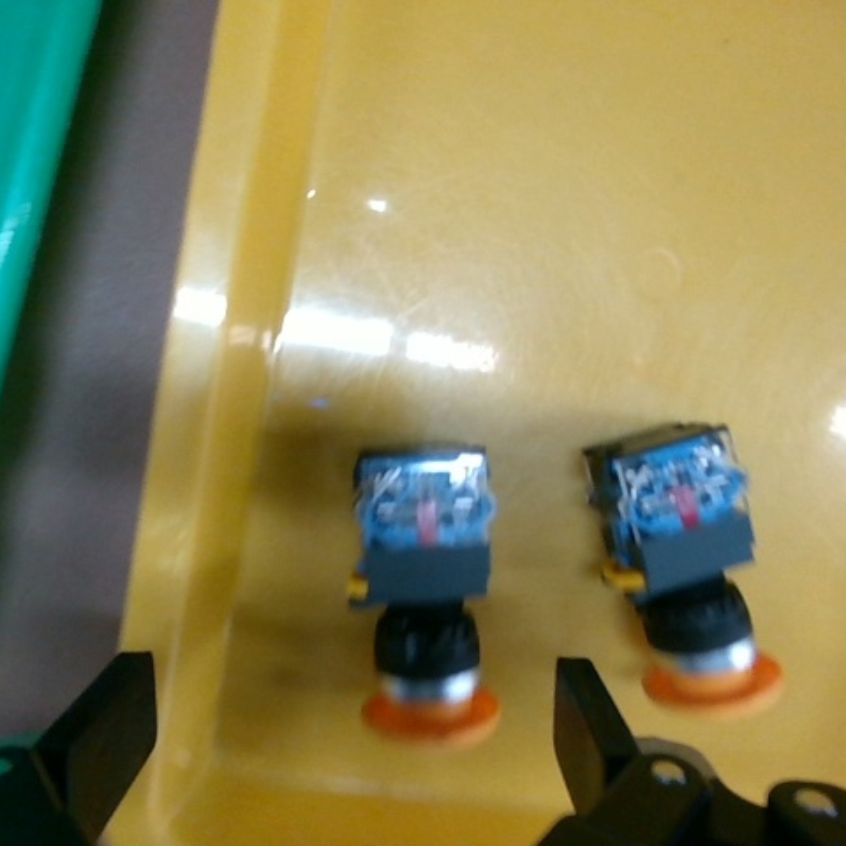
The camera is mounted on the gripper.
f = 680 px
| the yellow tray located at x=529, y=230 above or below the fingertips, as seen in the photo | above |
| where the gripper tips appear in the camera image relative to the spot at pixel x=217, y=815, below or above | above |
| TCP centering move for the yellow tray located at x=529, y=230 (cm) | right 4.8 and up 11.2 |
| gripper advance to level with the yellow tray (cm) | 5.0 |
